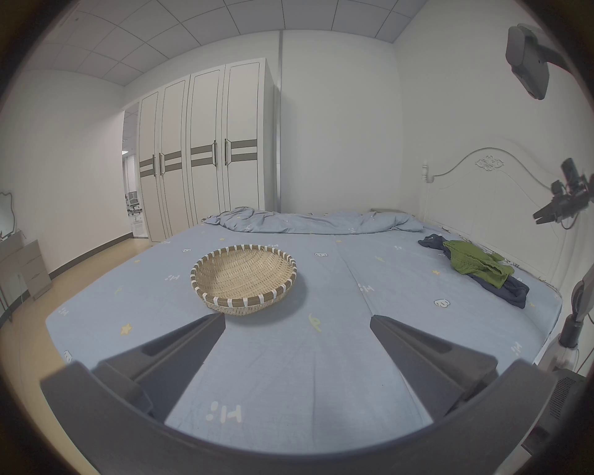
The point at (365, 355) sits 23.6 cm from the camera.
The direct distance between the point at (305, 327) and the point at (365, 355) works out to 13.1 cm.
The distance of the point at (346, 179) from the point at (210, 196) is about 151.3 cm.
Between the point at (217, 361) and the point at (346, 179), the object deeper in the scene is the point at (346, 179).
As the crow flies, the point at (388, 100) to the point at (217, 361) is 259.3 cm.
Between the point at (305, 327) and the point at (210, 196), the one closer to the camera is the point at (305, 327).
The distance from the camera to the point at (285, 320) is 32.4 cm.
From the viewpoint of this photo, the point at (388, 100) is 143.2 cm away.
